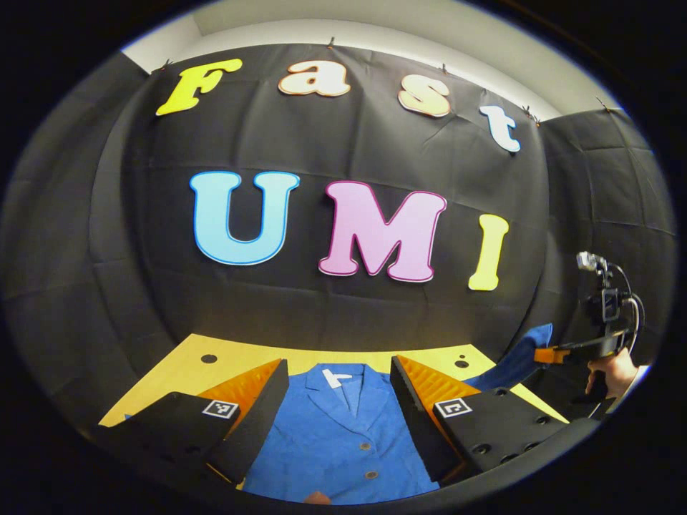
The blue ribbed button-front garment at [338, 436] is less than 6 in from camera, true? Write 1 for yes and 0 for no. 0
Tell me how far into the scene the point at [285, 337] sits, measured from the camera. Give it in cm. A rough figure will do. Around 72 cm.
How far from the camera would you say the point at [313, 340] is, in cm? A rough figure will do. It's roughly 73 cm from the lens.
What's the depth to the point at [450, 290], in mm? Looks like 726 mm.
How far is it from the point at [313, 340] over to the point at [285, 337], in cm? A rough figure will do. About 10 cm.
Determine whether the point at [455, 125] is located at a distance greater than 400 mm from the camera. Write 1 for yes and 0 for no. 1
